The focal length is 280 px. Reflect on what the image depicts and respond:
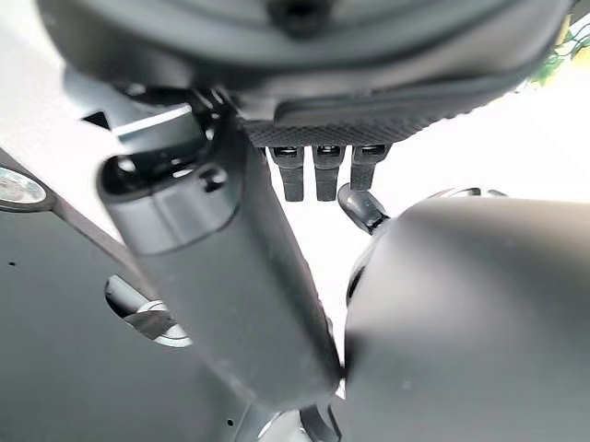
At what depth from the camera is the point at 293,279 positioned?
0.075 meters

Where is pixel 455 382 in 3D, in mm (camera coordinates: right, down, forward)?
(44, 42, 76)

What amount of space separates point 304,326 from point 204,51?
7.1cm

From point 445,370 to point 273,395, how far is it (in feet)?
0.171

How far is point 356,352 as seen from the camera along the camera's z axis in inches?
4.18

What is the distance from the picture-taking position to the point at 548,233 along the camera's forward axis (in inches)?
3.09

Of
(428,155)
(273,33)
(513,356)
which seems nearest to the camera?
(273,33)

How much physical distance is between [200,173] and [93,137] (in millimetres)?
735

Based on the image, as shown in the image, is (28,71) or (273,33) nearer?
(273,33)

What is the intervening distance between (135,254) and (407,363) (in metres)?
0.085

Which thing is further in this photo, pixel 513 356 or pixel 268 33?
pixel 513 356

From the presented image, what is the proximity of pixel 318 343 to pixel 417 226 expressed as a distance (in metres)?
0.056

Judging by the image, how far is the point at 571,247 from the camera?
0.241 feet

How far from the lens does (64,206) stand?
64.5 cm

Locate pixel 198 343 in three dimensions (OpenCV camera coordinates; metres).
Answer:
(-0.026, 0.031, 0.076)

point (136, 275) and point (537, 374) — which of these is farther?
point (136, 275)

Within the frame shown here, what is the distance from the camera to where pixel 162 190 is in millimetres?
54

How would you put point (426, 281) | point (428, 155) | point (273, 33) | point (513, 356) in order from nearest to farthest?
point (273, 33) → point (513, 356) → point (426, 281) → point (428, 155)

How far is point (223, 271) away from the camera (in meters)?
0.063

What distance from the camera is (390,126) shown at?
0.233 ft

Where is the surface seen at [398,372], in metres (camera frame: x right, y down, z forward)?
(0.033, 0.046, 0.089)

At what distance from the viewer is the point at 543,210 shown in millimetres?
82

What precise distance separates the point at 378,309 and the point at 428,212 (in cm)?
4.2
